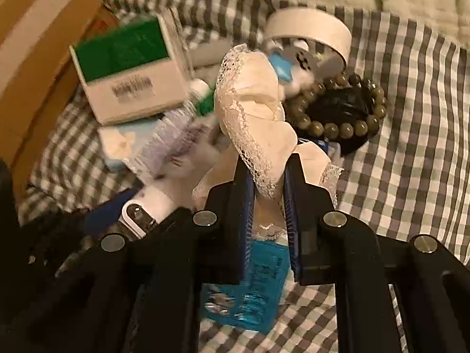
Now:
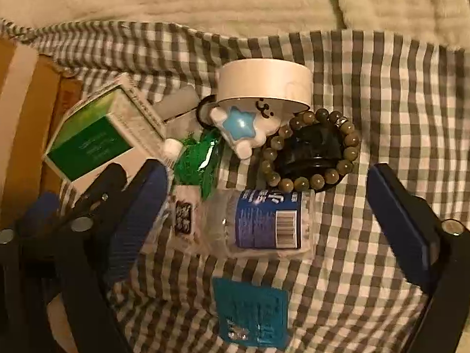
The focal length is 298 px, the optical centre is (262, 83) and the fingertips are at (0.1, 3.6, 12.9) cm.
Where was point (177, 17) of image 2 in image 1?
out of view
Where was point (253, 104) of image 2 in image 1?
[294, 54]
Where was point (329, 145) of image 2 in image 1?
[359, 104]
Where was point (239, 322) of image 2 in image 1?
[223, 288]
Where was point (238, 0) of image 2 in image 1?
out of view
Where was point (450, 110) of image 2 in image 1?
[466, 106]
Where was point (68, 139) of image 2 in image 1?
[104, 40]
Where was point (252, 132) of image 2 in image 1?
[289, 78]
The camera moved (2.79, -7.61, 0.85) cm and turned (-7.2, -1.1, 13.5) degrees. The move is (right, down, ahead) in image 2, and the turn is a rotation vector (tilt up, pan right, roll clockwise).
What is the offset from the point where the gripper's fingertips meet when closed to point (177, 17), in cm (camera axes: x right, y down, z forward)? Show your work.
In image 1: out of view, so can't triangulate
Estimated depth ≈ 28.9 cm
Right of the camera ≈ -8.6 cm
Down from the camera ≈ -6.7 cm
Offset = (right, down, depth) - fingertips = (-8.6, -6.7, 28.9) - (0.1, 3.6, 12.9) = (-8.7, -10.3, 16.0) cm
Between the fingers? no
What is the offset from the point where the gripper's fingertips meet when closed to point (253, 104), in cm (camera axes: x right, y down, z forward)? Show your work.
In image 1: (294, 54)
Lens distortion: small
Corrected for the turn = (294, 54) rotated by (7.2, 1.1, -13.5) degrees = (288, 8)
Disparity in y = 8 - 104 = -96 px
Pixels from centre = 8 - 83 = -75 px
Depth = (focal length · move down - pixels from centre · move ahead) / disparity = (298 · (-7.61) - (-75) · 0.85) / (-96) = (-2267.78 - (-63.75)) / (-96) = -2204.03 / (-96) = 23.0 cm
Right of the camera = (x - centre x) · depth / focal length = (253 - 262) · 23.0 / 298 = -0.7 cm
Down from the camera = (y - centre y) · depth / focal length = (104 - 83) · 23.0 / 298 = 1.6 cm
Offset = (right, down, depth) - fingertips = (-0.7, 1.6, 23.0) - (0.1, 3.6, 12.9) = (-0.8, -2.0, 10.1) cm
Between the fingers? no
